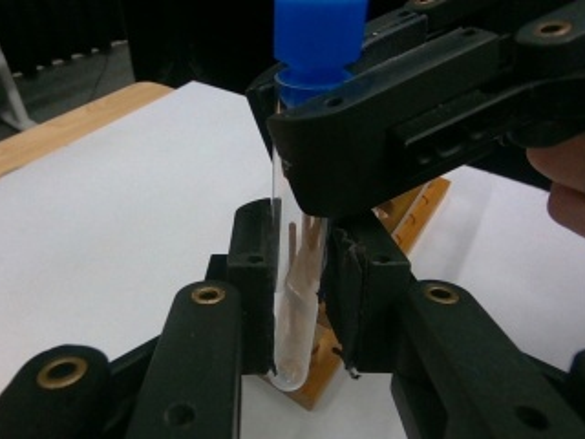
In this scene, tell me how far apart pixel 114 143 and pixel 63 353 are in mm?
384

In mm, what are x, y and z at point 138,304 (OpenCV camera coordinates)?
(-103, 56, 256)

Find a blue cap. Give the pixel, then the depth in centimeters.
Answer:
(319,39), 5.9 centimeters

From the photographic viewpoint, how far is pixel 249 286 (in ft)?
0.252

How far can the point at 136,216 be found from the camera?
0.319 meters

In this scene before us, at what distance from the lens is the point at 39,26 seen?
1882 millimetres

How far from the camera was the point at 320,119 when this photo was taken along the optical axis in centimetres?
5.9

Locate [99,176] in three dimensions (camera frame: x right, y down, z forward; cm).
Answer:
(-17.9, -4.0, 35.6)

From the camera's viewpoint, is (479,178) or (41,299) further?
(479,178)

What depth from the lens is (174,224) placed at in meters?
0.317

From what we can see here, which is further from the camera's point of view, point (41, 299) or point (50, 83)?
point (50, 83)

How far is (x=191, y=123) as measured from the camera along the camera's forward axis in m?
0.440

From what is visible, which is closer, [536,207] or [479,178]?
[536,207]

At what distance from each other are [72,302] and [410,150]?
256 mm

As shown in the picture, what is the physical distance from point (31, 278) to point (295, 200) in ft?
0.874

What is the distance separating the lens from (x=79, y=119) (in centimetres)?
47.0

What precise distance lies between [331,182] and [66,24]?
248.2 centimetres

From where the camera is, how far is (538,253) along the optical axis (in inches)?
12.80
